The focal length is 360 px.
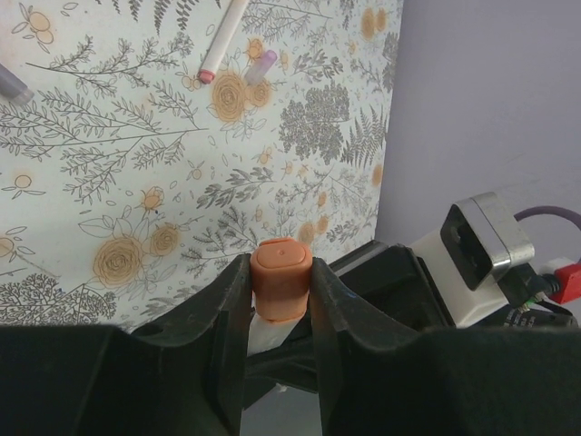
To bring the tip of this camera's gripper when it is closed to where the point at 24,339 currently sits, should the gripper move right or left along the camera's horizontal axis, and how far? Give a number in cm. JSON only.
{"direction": "left", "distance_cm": 2.3}

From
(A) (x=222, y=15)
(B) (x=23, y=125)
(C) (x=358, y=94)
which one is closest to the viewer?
(B) (x=23, y=125)

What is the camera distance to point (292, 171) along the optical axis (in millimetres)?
427

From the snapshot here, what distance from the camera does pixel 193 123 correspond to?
302 mm

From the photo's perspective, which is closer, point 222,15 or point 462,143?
point 222,15

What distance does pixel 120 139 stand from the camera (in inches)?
10.09

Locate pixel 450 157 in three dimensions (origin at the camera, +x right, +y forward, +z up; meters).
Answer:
(0.285, 0.603, 0.108)

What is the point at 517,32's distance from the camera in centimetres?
51.5

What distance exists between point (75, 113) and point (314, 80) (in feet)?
0.904

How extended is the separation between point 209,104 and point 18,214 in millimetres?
167

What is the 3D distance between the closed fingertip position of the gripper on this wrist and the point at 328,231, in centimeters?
38.5

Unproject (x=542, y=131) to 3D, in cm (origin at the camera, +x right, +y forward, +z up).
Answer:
(38.3, 52.0, 13.3)

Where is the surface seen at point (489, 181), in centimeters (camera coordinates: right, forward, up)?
(33.6, 57.5, 6.5)

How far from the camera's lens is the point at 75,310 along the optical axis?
258mm

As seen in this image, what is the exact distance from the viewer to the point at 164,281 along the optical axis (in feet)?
1.035

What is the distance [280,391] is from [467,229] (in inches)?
16.81

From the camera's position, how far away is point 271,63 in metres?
0.346

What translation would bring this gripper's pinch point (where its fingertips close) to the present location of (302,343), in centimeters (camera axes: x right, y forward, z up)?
(1.2, 5.5, -5.2)

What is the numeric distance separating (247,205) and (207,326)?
1.001ft

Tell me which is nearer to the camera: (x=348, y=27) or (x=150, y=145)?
(x=150, y=145)

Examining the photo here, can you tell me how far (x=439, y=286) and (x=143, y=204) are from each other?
222mm

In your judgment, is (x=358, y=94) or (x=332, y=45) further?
(x=358, y=94)

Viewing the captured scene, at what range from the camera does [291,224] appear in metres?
0.450

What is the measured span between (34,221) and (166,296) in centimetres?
13.0

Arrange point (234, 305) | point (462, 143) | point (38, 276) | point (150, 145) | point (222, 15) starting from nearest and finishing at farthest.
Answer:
point (234, 305)
point (38, 276)
point (150, 145)
point (222, 15)
point (462, 143)

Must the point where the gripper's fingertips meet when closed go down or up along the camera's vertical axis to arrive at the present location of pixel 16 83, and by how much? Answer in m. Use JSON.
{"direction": "up", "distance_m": 0.095}

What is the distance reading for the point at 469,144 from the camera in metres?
0.582
